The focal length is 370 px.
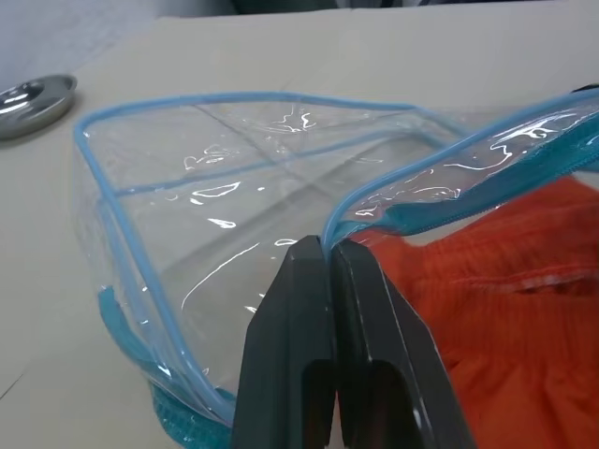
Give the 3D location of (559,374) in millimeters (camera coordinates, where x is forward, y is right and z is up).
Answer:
(136, 97, -56)

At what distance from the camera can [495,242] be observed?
164 mm

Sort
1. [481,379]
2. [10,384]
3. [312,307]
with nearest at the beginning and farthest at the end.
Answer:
[312,307] < [481,379] < [10,384]

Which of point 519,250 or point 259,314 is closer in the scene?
point 259,314

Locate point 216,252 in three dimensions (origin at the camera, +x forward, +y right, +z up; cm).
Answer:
(22.3, -5.0, -1.6)

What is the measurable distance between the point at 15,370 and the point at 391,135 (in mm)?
301

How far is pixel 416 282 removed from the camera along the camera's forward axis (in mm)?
162

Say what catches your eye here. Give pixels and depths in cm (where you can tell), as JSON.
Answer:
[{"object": "cloth", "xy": [505, 317], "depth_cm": 15.1}, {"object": "metal dish", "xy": [32, 93], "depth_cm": 52.3}, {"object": "desk", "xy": [308, 46]}, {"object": "pouch", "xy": [233, 215]}]

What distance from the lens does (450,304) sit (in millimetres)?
155

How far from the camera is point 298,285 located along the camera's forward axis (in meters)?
0.07

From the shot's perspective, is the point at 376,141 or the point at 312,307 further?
the point at 376,141

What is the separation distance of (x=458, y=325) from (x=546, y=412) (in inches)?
1.59

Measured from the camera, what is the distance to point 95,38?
62.5 centimetres

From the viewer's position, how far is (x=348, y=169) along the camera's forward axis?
0.27 meters

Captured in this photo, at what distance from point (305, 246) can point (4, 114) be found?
0.60m

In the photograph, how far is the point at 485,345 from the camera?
5.75 inches

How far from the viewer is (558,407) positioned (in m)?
0.13

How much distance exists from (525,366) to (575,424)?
0.072 ft
